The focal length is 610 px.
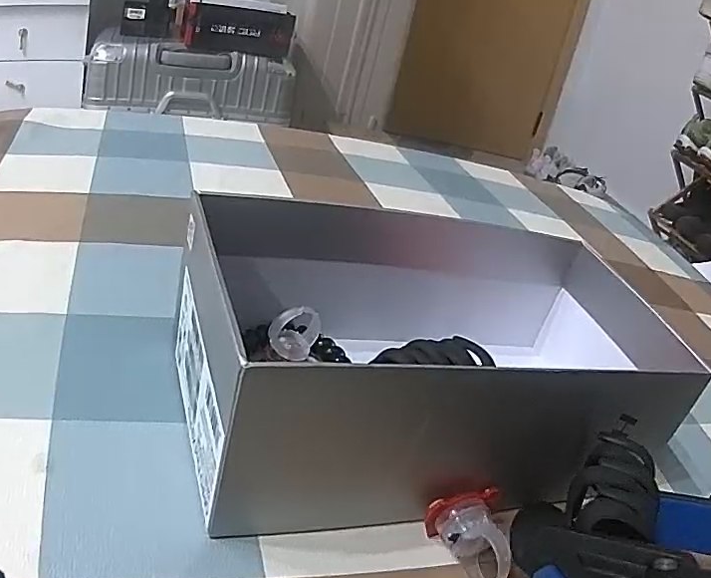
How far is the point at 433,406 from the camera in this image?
0.16 m

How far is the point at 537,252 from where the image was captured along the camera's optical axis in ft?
0.89

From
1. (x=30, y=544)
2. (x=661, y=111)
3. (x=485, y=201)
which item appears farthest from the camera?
(x=661, y=111)

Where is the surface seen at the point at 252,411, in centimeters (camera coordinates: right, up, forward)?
(-2.4, -2.8, 13.9)

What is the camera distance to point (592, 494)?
0.17m

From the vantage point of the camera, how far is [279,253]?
0.753ft

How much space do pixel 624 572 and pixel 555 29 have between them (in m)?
2.46

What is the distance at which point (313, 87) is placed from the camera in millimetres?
1568

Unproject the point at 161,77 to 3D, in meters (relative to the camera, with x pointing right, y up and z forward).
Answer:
(-0.408, 0.482, 1.258)

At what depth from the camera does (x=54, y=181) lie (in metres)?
0.34

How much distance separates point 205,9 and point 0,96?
2.001 feet

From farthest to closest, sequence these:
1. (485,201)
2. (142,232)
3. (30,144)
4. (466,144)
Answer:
(466,144) > (485,201) > (30,144) > (142,232)

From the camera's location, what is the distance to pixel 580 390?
0.18 metres

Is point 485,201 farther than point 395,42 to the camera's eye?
No

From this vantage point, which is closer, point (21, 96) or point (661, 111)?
point (21, 96)

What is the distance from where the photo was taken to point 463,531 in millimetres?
173

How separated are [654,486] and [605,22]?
239.6 centimetres

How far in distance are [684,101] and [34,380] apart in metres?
2.12

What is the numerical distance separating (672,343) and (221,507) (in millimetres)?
185

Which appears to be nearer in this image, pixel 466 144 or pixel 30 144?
pixel 30 144

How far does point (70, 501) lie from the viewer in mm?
158

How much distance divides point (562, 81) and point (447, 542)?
2.49m

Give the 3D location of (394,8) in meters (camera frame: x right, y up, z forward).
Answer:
(0.124, 0.751, 1.519)
